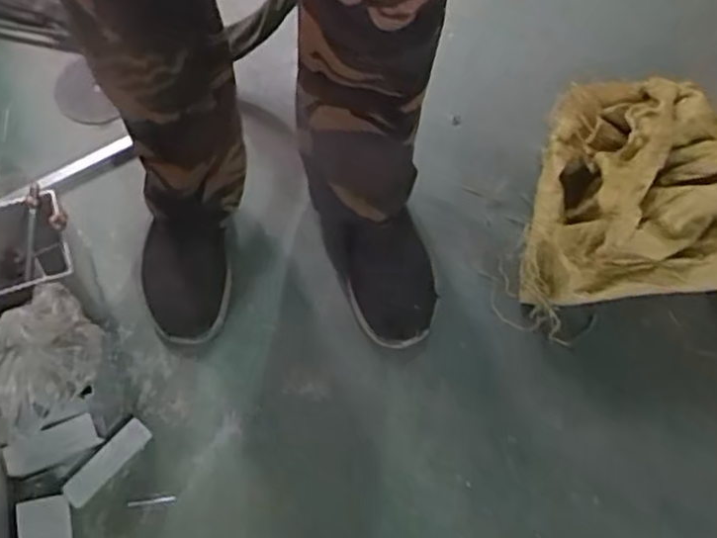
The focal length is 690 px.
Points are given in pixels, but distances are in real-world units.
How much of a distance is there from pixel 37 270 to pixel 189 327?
7.14 inches

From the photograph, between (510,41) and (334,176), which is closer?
(334,176)

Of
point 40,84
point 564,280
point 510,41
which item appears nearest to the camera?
point 564,280

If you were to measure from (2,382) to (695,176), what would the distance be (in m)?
0.772

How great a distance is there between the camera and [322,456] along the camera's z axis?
2.696 feet

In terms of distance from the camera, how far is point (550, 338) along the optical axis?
0.859 metres

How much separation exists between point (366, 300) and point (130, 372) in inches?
11.65

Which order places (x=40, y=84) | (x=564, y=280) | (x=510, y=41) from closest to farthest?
(x=564, y=280) → (x=40, y=84) → (x=510, y=41)

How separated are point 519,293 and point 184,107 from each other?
1.507 ft

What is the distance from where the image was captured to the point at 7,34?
0.957 m

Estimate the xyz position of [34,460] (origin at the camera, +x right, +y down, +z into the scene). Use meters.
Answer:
(-0.370, 0.218, 0.775)

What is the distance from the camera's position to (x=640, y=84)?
2.821 feet

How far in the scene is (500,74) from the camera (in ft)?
3.426

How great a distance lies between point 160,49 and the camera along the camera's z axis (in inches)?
23.76

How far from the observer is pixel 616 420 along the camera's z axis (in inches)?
38.42

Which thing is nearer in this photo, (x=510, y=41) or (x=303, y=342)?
(x=303, y=342)

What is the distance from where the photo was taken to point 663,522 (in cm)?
80.5

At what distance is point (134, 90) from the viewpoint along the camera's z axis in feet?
2.168

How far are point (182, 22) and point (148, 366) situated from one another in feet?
1.348

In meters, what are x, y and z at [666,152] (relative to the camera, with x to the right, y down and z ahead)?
(0.331, -0.125, 0.767)

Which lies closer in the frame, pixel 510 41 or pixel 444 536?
pixel 444 536

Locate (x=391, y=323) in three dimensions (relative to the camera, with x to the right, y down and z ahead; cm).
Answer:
(3.6, 6.2, 78.6)

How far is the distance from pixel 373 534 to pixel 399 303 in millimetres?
268
